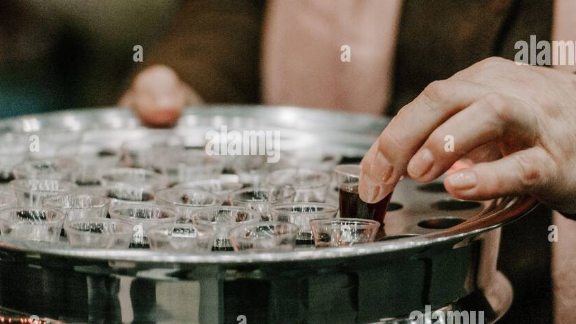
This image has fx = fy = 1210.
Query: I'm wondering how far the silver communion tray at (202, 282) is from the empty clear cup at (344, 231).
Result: 10.0 centimetres.
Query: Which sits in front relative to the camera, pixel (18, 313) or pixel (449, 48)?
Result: Pixel (18, 313).
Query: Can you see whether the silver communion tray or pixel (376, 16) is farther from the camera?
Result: Pixel (376, 16).
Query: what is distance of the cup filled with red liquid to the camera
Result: 59.4 centimetres.
